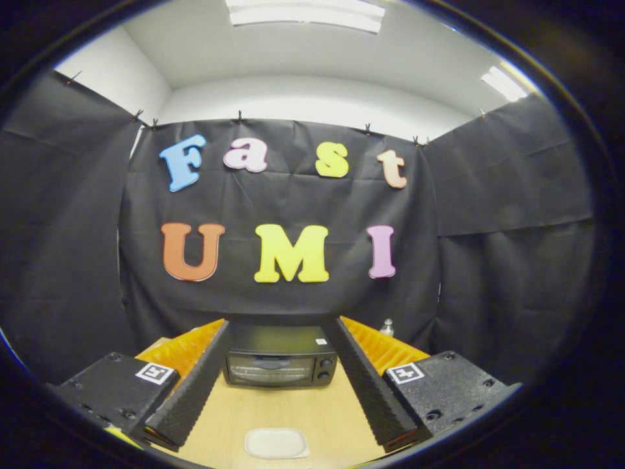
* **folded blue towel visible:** False.
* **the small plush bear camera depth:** Not in this picture.
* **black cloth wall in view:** True.
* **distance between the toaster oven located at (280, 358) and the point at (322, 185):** 37.6 in.
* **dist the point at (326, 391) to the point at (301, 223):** 33.6 in.
